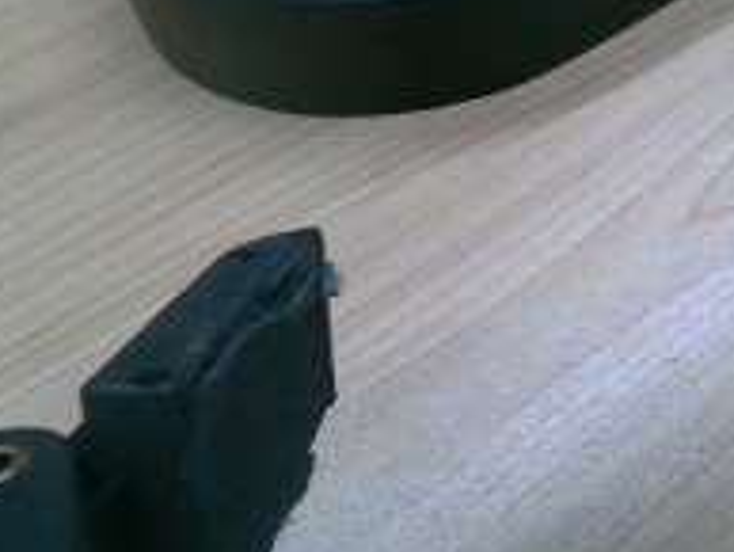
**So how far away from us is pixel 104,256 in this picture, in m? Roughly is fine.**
0.18 m, roughly.

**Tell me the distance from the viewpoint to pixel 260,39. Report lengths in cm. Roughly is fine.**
It's 18 cm away.

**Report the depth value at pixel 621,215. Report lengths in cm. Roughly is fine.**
Depth: 16 cm.

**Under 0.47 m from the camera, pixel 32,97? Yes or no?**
yes

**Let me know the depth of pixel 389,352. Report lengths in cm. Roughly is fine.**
Its depth is about 15 cm.

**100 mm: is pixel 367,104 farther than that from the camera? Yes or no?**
yes

